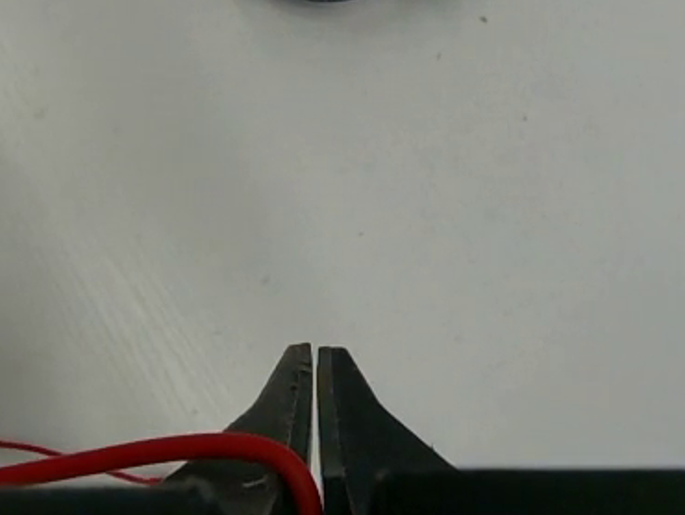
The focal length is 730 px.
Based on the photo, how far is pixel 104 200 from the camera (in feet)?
1.198

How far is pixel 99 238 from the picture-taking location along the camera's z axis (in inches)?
14.27

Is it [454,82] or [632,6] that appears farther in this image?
[632,6]

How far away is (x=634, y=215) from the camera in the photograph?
511 millimetres

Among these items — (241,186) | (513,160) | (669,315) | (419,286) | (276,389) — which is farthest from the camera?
(669,315)

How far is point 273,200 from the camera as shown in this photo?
0.403 m

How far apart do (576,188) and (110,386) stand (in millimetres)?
323

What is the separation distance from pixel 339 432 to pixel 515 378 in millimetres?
377

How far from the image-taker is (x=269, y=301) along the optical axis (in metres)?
0.396

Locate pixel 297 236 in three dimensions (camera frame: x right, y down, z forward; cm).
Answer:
(-2.6, -1.2, 40.6)

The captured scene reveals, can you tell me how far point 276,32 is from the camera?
414 mm

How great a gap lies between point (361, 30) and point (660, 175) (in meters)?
0.246

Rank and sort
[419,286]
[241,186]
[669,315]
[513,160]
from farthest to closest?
[669,315] → [513,160] → [419,286] → [241,186]

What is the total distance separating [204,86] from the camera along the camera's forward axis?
15.48 inches

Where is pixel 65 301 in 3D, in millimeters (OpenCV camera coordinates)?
(-136, 21, 353)

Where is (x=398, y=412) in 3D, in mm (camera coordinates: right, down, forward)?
(32, 88, 420)

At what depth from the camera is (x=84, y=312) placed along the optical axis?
0.356 meters

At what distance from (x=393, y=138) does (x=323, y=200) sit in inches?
2.44

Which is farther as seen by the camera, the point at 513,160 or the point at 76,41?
the point at 513,160

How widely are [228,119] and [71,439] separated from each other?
0.184m

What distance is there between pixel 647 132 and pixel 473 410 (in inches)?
9.63

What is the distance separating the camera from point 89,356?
0.355m

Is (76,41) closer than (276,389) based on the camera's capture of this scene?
No
